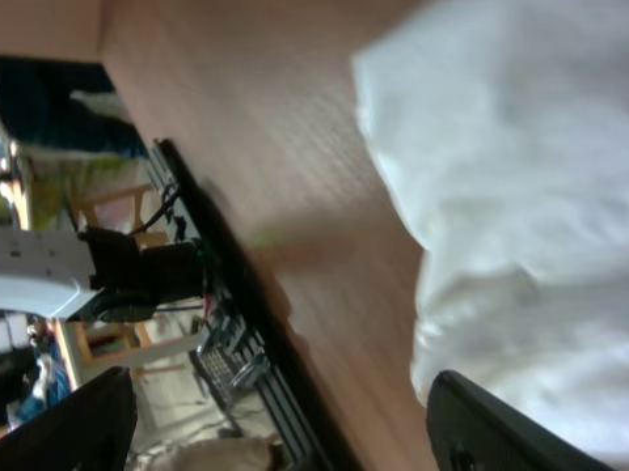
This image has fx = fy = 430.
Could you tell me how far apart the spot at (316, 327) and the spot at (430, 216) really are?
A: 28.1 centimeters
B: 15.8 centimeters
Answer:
B: 15.8 centimeters
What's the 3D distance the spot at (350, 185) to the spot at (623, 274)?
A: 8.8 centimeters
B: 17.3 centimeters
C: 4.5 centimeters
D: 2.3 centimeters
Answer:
B: 17.3 centimeters
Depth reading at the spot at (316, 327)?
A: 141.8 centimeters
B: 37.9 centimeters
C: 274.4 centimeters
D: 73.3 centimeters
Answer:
B: 37.9 centimeters
